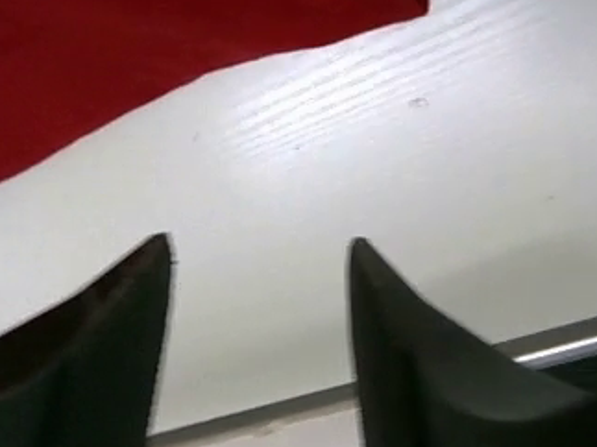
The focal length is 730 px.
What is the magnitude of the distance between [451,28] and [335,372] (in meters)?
0.182

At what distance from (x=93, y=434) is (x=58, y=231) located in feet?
0.741

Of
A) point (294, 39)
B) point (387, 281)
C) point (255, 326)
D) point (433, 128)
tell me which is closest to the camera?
point (387, 281)

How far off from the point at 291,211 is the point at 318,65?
0.216ft

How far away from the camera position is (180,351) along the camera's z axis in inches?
13.89

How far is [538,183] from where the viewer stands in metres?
0.253

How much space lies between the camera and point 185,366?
1.183 ft

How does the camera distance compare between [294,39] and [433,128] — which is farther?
[433,128]

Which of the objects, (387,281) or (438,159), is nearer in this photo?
(387,281)

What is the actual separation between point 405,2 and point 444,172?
0.245 ft

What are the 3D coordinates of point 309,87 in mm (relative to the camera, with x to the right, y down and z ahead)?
(4, -46, 241)

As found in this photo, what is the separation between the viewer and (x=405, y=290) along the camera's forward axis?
0.378ft

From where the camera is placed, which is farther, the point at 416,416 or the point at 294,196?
the point at 294,196

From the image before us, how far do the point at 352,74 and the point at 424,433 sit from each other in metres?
0.173

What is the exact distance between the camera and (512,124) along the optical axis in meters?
0.239

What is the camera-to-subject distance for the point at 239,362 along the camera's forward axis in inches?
13.82

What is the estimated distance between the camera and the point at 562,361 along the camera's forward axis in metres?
0.302

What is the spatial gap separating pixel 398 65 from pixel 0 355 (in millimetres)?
172

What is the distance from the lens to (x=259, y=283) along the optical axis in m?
0.311

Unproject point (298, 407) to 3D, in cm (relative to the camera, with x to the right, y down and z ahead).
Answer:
(0.0, 8.9, 36.3)

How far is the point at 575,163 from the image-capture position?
24.5cm

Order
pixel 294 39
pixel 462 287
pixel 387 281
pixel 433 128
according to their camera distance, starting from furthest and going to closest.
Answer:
pixel 462 287 → pixel 433 128 → pixel 294 39 → pixel 387 281

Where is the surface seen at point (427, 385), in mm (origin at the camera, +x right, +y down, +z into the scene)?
(14, 17, 79)
